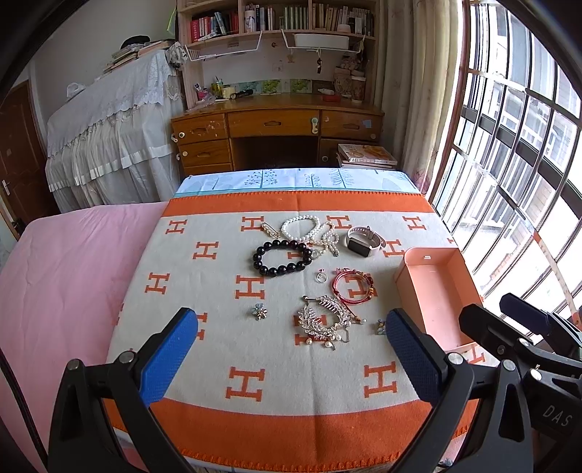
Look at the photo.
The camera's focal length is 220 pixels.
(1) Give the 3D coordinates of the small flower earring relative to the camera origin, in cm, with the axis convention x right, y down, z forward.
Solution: (-4.3, 9.3, 30.8)
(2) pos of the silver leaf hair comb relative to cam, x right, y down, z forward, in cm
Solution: (4.6, 10.5, 30.4)
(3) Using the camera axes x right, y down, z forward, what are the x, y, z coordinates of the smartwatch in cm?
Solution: (13.9, -0.8, 40.4)
